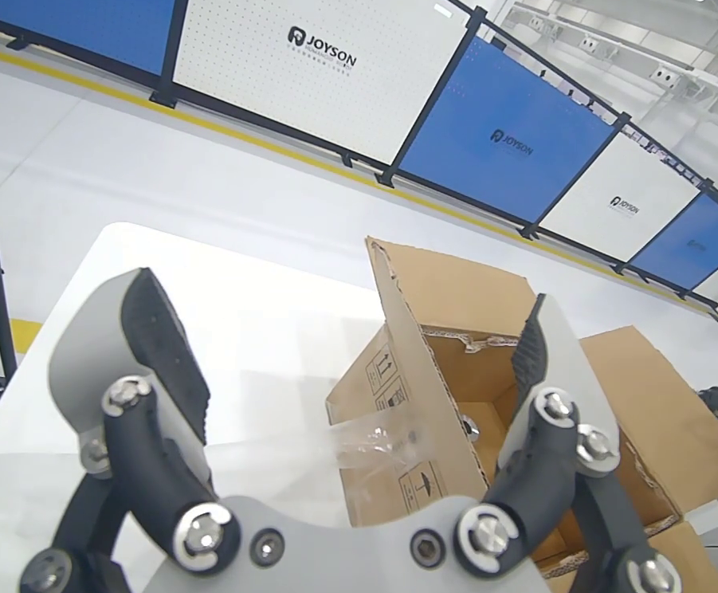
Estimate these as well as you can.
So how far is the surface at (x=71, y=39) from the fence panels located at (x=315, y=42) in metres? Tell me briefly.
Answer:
That's roughly 1.29 meters.
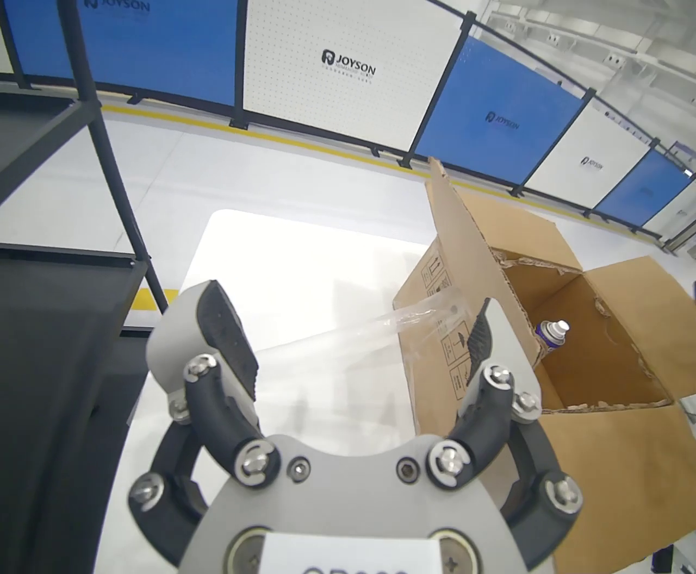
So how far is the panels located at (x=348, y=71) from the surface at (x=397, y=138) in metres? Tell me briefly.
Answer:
That's roughly 0.66 meters.
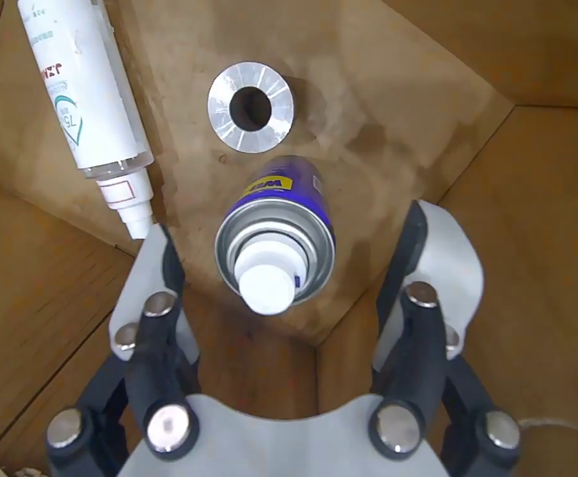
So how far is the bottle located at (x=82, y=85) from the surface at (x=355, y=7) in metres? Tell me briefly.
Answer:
That's roughly 0.15 meters.
